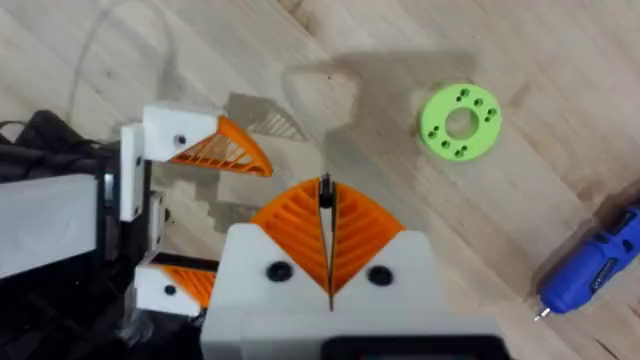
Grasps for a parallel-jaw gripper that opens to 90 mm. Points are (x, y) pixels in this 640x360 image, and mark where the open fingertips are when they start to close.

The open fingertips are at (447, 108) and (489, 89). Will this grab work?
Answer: No

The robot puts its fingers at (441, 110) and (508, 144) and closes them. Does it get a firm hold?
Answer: No

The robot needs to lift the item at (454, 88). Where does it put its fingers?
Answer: [[457, 119], [479, 77]]

